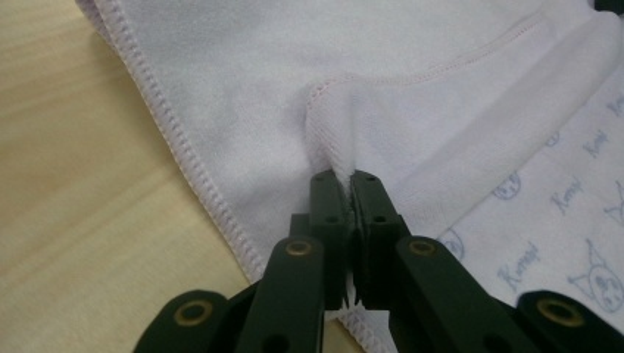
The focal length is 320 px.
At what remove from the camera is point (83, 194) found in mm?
111

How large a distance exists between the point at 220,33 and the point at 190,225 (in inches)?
3.14

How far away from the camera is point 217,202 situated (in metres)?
0.097

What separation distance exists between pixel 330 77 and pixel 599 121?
203 mm

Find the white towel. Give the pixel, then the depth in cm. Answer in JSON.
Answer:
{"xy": [412, 88], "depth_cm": 17.0}

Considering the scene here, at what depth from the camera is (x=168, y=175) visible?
103 millimetres

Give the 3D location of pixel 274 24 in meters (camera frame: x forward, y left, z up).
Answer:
(0.149, 0.018, 0.071)

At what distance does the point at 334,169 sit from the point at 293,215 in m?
0.029

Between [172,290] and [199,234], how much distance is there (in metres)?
0.027

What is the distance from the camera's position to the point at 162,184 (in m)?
0.101

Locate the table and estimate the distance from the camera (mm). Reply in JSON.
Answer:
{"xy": [81, 191], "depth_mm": 112}

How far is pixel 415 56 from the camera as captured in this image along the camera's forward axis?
18.1cm

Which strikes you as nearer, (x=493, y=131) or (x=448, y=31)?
(x=493, y=131)

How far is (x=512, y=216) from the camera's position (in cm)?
15.2

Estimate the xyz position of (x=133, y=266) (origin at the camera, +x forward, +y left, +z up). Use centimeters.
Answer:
(10.8, 6.1, -3.1)

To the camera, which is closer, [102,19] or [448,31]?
[102,19]

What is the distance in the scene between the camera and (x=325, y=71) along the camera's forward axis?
0.503 ft

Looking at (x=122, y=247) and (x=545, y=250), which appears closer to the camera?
(x=122, y=247)

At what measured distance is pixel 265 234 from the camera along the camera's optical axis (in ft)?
0.328
